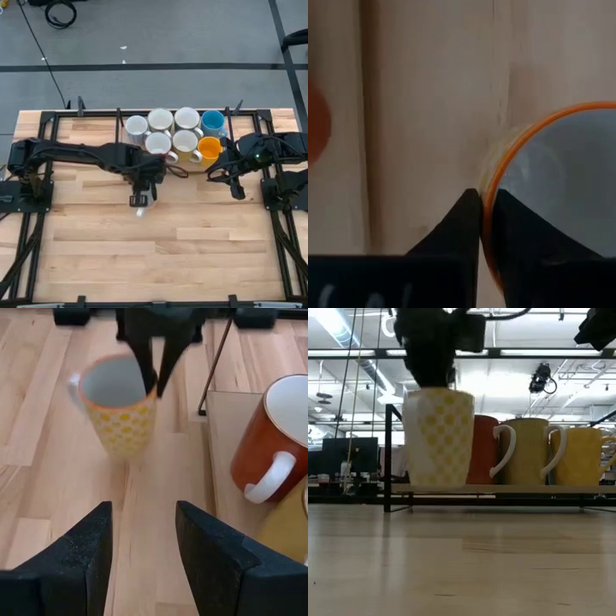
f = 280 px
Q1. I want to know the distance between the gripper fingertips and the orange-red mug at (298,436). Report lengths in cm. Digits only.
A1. 18.9

